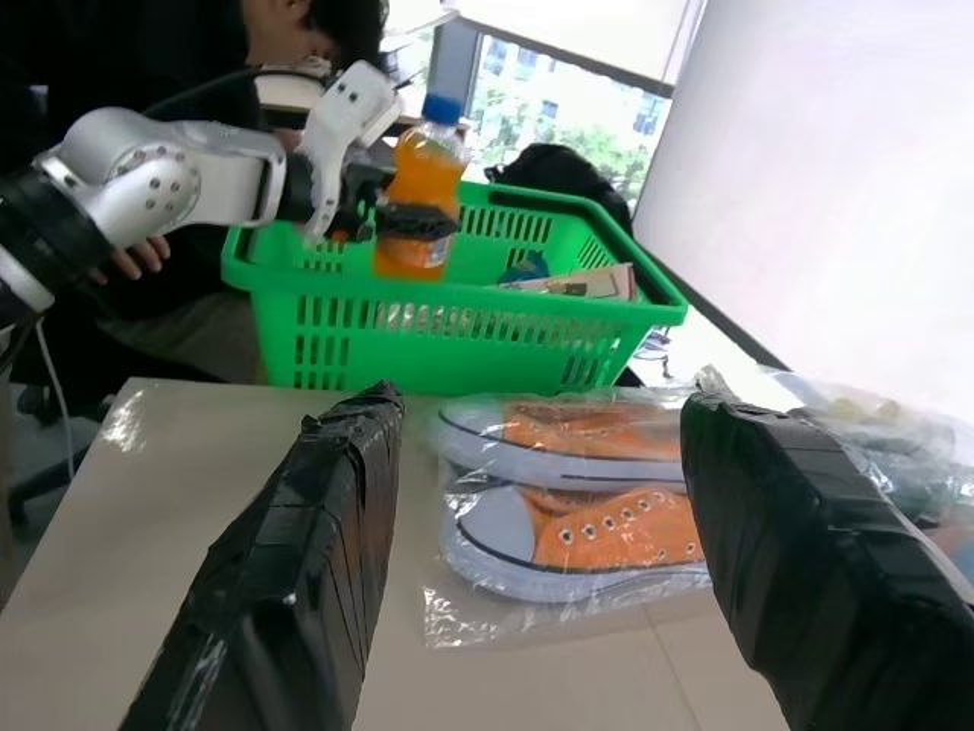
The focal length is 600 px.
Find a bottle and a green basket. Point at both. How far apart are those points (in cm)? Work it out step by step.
Bottle: pixel (431, 153), depth ≈ 48.2 cm
Green basket: pixel (337, 326), depth ≈ 49.6 cm
Offset in the image plane ≈ 16.0 cm
Depth offset = 49.6 − 48.2 = 1.4 cm
Distance = √(offset in the image plane² + depth offset²) = √(16.0² + 1.4²) = 16.1 cm
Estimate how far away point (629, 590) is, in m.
0.38
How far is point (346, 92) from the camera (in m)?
0.39
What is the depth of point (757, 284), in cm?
105.5
